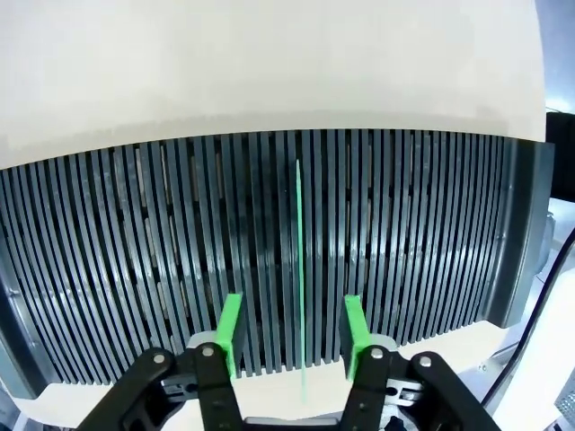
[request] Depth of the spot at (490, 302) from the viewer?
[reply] 0.262 metres
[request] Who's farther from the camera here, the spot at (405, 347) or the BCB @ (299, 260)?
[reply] the spot at (405, 347)
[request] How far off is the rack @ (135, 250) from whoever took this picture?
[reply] 0.185 metres
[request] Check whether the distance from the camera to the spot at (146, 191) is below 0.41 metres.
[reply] yes
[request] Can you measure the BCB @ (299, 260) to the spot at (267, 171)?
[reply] 0.061 metres
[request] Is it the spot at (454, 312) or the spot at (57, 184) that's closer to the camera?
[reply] the spot at (57, 184)
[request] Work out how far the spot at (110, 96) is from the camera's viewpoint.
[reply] 0.174 metres
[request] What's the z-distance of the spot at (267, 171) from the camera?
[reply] 0.188 metres
